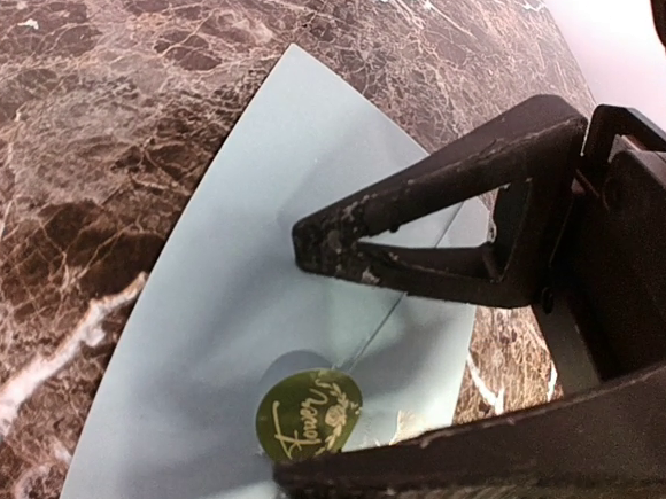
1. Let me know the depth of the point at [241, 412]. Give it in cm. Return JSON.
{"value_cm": 8.7}
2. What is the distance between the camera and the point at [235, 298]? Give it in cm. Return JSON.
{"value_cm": 9.3}
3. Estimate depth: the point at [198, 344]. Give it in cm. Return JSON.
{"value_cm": 8.5}
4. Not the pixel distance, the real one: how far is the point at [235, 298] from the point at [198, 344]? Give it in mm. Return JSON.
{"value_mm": 15}
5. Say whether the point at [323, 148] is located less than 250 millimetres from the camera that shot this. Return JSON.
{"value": true}
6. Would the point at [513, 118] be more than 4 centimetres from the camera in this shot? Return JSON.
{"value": true}
